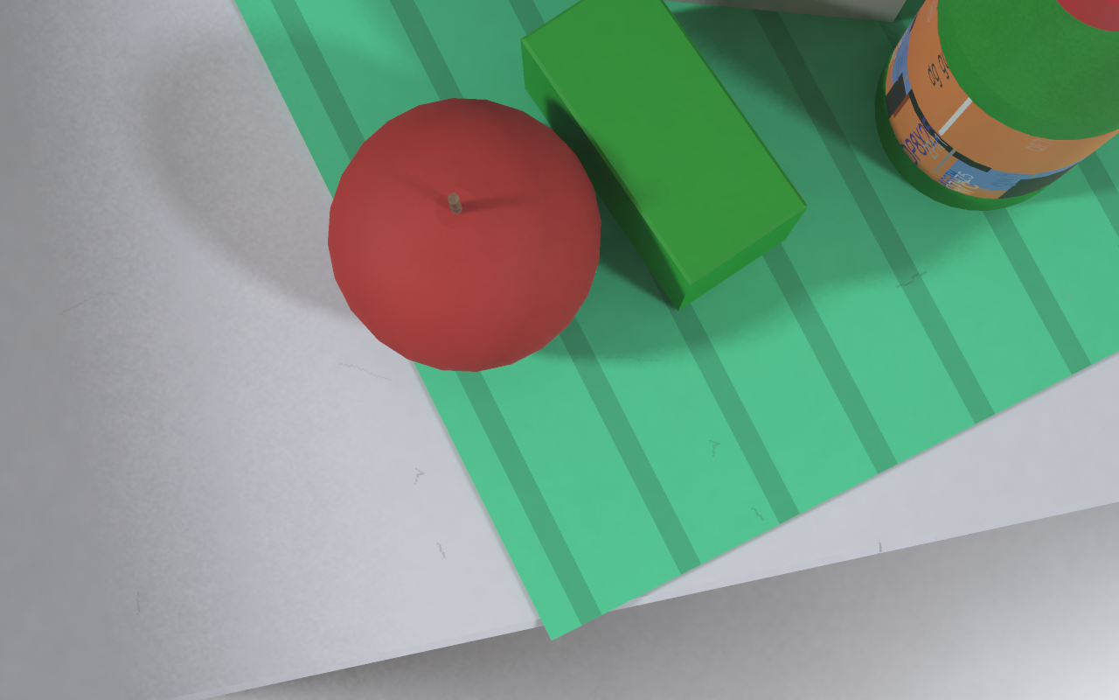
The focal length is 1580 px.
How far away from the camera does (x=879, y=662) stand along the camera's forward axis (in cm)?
106.2

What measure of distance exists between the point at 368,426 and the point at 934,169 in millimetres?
159

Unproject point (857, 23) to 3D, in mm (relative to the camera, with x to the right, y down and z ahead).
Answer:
(80, -88, 425)

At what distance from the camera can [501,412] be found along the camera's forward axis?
41.2 centimetres

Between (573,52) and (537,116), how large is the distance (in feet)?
0.144

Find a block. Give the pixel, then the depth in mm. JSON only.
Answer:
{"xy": [660, 142], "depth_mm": 378}

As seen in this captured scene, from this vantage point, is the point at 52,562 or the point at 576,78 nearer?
the point at 576,78

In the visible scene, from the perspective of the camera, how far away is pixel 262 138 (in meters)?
0.424

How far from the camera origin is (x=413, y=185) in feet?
1.178

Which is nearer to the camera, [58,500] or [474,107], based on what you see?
[474,107]

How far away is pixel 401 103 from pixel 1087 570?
78.8cm

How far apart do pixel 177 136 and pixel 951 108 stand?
202 mm

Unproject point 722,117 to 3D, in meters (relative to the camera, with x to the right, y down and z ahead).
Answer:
(0.039, -0.055, 0.378)

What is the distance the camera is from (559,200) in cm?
36.5

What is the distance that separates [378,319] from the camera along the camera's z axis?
1.215 ft

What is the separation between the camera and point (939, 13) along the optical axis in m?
0.349

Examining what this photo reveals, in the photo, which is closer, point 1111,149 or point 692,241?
point 692,241

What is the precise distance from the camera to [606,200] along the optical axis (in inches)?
16.23
